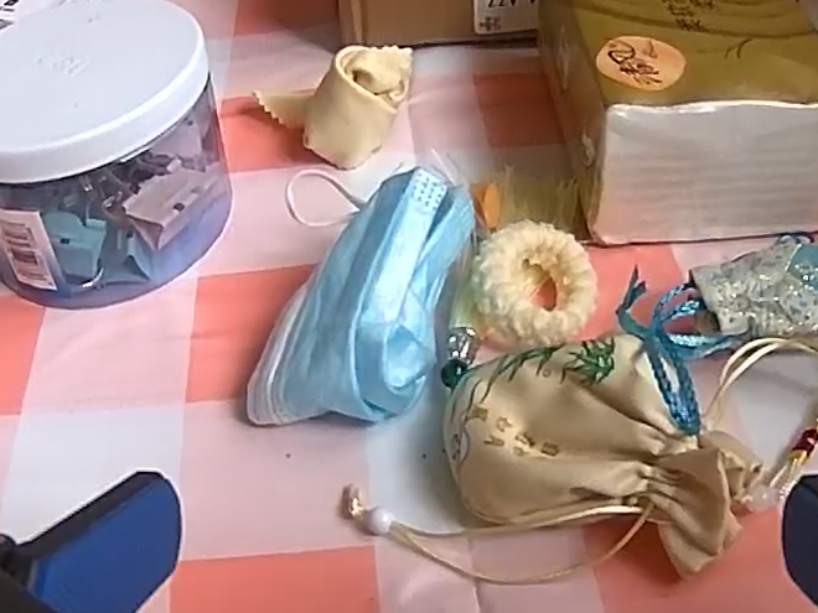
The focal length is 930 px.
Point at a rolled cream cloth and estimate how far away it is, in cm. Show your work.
Pixel: (356, 95)
Opposite edges: (329, 67), (375, 151)
Span in pixels = √((375 - 329)² + (151 - 67)²) = 96 px
True span ≈ 3.7 cm
Distance = focal length × true span / span in pixels = 930 × 3.7 / 96 = 35.8 cm
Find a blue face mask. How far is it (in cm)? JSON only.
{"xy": [369, 300], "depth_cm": 25.0}
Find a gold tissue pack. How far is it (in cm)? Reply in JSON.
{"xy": [690, 89], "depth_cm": 29.0}
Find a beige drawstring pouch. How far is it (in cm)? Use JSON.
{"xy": [567, 440], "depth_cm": 23.5}
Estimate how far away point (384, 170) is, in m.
0.355
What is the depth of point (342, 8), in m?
0.397
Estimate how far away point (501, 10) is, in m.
0.406
